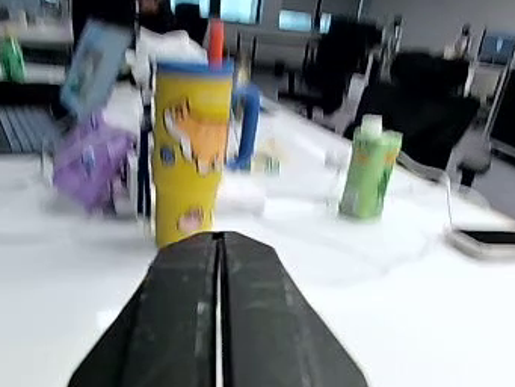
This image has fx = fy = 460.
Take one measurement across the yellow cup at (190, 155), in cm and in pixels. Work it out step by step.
True size ~ 7.9 cm
Edge pixels: (153, 154), (225, 157)
Size in pixels = sqrt((225 - 153)**2 + (157 - 154)**2) = 72 px
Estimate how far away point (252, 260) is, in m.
0.079
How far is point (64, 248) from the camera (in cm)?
51.4
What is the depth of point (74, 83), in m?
1.004
